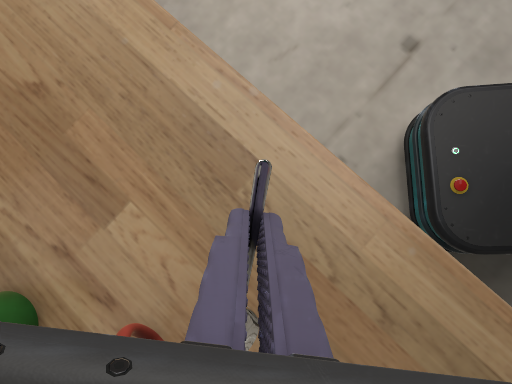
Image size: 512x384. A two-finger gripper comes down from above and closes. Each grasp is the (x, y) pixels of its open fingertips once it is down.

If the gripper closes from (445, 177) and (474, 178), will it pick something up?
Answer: No

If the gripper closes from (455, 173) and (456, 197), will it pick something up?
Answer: Yes

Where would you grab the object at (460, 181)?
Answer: [[456, 175], [463, 195]]

